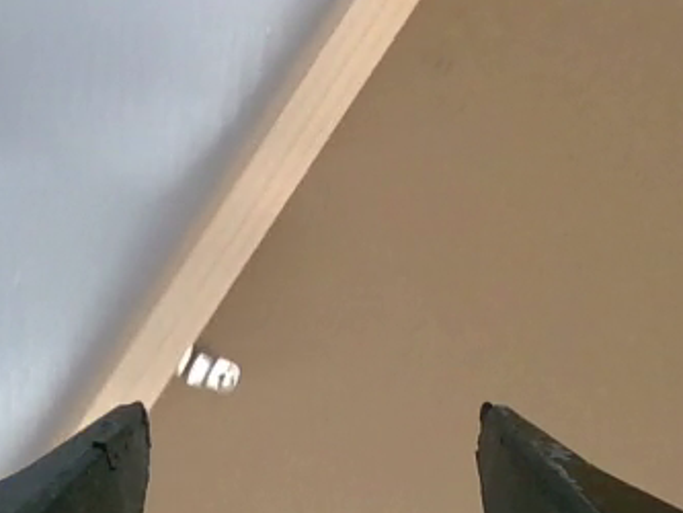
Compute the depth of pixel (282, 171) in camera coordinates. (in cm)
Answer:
23 centimetres
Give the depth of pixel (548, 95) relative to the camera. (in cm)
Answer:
25 centimetres
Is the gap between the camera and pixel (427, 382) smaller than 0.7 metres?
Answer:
Yes
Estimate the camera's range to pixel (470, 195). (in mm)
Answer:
251 millimetres
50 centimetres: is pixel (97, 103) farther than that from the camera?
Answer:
No
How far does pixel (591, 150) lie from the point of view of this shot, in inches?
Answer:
10 inches
